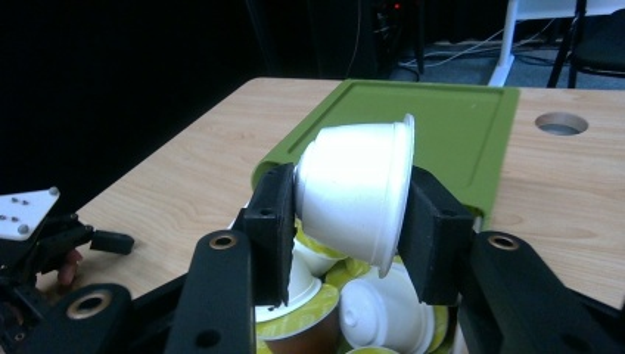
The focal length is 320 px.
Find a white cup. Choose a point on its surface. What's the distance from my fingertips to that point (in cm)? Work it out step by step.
Where the fingertips would meet: at (337, 195), depth ≈ 11.2 cm
White cup: at (354, 165), depth ≈ 8.9 cm
Ahead = object depth − fingertip depth = 8.9 − 11.2 = -2.3 cm
Right of the fingertips ≈ 0.3 cm
Down from the fingertips ≈ -1.0 cm
Total distance = √(ahead² + right² + down²) = √((-2.3)² + 0.3² + (-1.0)²) = 2.5 cm
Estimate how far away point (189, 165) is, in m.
0.48
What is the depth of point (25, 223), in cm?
25.3
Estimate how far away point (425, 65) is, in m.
1.99
